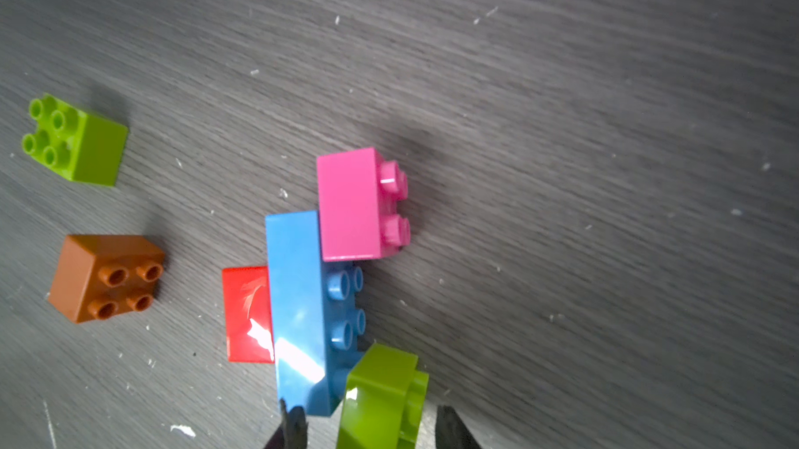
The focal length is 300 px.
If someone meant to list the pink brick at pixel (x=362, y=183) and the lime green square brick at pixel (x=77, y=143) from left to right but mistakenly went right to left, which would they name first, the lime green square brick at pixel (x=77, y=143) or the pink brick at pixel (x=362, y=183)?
The pink brick

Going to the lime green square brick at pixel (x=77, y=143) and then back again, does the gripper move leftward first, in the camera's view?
Yes

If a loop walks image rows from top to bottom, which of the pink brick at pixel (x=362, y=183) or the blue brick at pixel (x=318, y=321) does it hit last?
The blue brick

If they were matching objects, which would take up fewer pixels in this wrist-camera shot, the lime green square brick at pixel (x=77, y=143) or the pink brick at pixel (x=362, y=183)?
The lime green square brick

